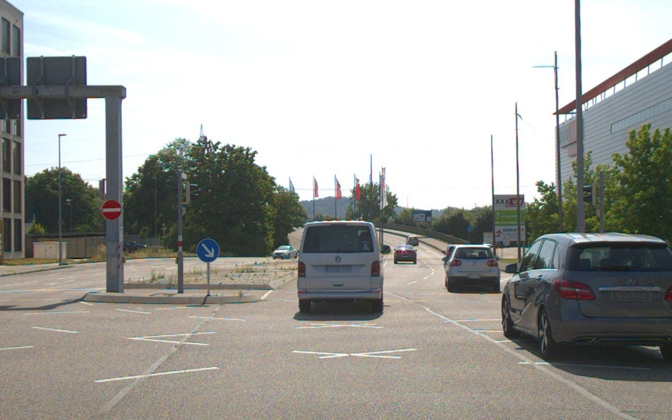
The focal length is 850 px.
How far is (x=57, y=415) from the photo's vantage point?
729cm

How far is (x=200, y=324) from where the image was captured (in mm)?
15309

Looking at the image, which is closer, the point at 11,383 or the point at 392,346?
the point at 11,383

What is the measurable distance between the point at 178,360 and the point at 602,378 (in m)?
5.06

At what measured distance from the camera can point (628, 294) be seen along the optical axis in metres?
9.66

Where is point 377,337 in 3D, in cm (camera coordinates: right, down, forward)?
(64, 188, 1310)

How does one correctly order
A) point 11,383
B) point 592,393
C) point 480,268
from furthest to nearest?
point 480,268 > point 11,383 > point 592,393

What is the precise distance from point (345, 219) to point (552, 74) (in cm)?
3324

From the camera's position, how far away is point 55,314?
18.0m

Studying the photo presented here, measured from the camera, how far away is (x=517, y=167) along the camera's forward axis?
63580mm

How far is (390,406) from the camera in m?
7.58

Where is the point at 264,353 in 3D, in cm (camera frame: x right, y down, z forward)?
(-95, 182, 1124)

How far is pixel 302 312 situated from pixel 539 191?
188 ft

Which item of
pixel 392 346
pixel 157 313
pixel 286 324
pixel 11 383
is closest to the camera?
pixel 11 383

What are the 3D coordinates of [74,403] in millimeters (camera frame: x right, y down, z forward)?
(-2411, 1710, 7818)

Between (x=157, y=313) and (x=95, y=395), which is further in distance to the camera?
(x=157, y=313)

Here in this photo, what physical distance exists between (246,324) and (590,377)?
787 centimetres

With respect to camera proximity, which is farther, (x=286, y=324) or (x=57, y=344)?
(x=286, y=324)

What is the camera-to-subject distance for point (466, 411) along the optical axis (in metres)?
7.24

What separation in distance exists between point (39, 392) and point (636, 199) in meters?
42.3

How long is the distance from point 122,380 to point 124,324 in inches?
266

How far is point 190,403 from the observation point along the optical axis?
771cm

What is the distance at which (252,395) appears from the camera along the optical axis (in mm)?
8100
